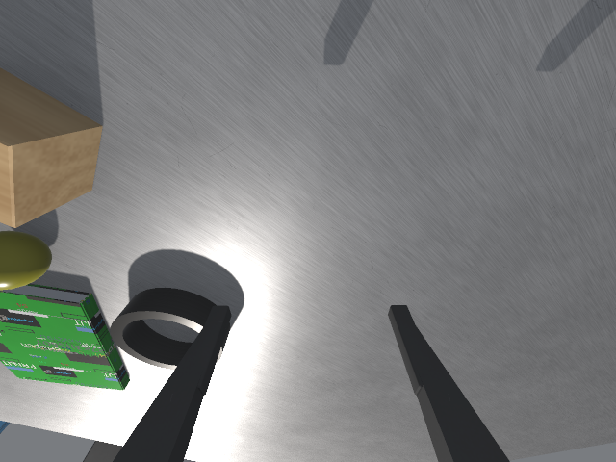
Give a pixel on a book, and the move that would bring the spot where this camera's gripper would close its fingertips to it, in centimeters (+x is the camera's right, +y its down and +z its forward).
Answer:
(58,338), offset (-24.6, 6.3, 10.1)

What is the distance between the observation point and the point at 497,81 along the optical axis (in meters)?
0.110

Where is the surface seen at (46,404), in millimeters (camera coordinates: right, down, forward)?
(-403, 268, 348)

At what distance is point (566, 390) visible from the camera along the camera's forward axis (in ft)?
0.953

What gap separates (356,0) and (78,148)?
15.1 cm

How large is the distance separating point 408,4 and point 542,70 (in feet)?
0.238

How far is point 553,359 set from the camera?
0.250 meters

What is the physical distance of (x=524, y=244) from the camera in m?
0.164

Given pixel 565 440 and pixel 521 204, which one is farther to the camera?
pixel 565 440

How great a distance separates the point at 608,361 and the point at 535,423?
190mm

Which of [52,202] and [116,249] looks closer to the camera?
[52,202]

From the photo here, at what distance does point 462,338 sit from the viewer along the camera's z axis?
0.230 metres

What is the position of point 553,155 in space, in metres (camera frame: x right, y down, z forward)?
(0.140, -0.043, 0.129)

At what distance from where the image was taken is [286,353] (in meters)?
0.253

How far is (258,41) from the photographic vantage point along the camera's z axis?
0.103m

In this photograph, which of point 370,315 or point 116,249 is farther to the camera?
point 370,315

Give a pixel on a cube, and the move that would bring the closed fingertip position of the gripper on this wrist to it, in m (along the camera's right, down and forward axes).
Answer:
(41, 152), offset (-0.118, -0.077, -0.021)

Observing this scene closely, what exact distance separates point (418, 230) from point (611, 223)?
0.129m

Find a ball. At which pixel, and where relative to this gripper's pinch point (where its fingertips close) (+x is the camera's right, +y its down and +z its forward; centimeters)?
[22,259], offset (-18.7, -2.4, 2.7)

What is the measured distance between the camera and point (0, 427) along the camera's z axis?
999mm
